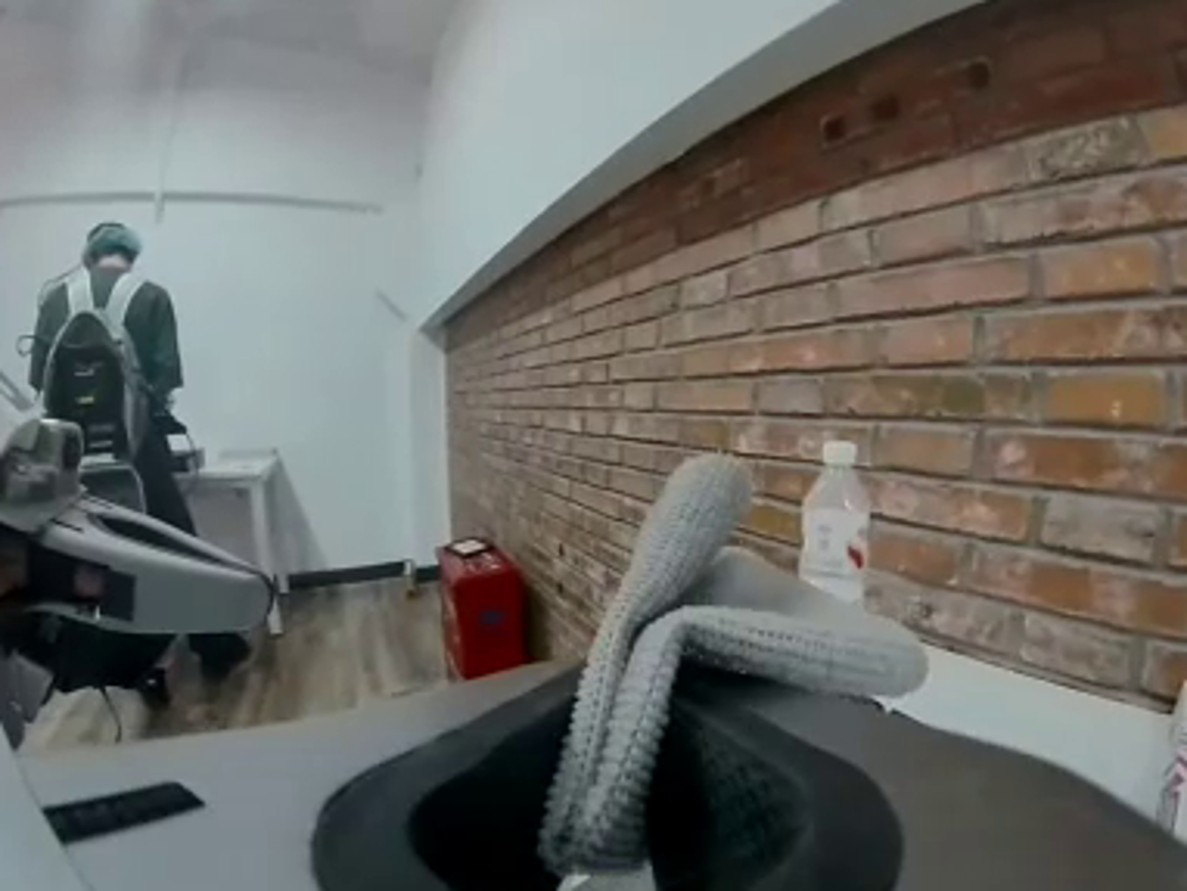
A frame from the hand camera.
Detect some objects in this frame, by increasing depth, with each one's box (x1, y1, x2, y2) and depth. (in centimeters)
1. clear plastic bottle: [799, 441, 870, 602]; 41.7 cm
2. red box: [435, 540, 528, 680]; 127.6 cm
3. white desk: [177, 450, 289, 633]; 169.1 cm

